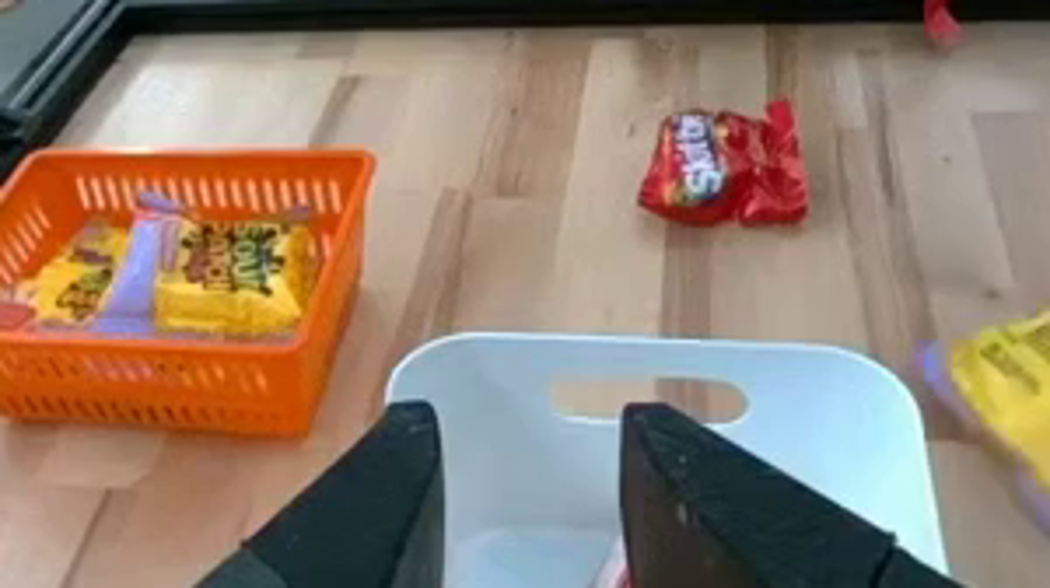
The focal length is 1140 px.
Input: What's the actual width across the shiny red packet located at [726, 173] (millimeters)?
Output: 61 millimeters.
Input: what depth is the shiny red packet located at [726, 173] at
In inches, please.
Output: 18.4 inches.
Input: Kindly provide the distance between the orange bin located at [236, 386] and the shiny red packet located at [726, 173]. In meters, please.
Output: 0.218 meters.
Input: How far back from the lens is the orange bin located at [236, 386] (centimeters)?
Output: 39.0 centimeters.
